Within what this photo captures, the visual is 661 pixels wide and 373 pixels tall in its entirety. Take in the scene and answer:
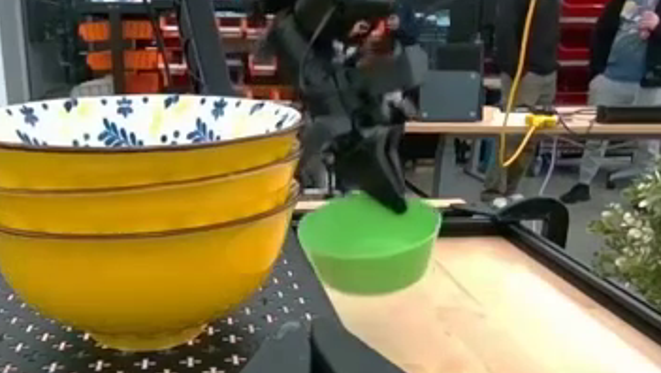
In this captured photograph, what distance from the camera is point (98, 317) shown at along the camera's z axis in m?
0.189

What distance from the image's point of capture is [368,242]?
560 millimetres

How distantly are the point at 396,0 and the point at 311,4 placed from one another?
0.070m

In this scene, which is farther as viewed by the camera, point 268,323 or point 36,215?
point 268,323

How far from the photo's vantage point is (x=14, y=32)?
4360 millimetres

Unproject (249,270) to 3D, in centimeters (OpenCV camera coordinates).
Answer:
(-2.8, 2.8, 20.3)

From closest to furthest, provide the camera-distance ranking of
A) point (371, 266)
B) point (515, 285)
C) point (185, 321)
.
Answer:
1. point (185, 321)
2. point (371, 266)
3. point (515, 285)

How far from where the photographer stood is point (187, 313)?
0.646 feet

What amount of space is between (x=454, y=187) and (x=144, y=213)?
10.827 ft

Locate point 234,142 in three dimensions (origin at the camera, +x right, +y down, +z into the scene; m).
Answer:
(-0.029, -0.013, 0.178)

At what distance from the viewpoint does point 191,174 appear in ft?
0.567

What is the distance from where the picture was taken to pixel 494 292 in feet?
2.204

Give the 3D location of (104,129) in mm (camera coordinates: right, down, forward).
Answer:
(-101, -26, 265)

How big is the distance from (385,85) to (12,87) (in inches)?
182.19

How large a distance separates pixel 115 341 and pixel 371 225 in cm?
36.7

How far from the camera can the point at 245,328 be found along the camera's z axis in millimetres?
244

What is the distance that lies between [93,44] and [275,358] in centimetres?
364.8

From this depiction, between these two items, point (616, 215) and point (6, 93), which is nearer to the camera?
point (616, 215)

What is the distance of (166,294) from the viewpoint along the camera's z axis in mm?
186

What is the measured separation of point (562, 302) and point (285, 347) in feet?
2.059

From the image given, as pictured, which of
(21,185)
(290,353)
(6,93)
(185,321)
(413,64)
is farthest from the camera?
(6,93)

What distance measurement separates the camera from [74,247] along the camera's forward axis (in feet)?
0.566
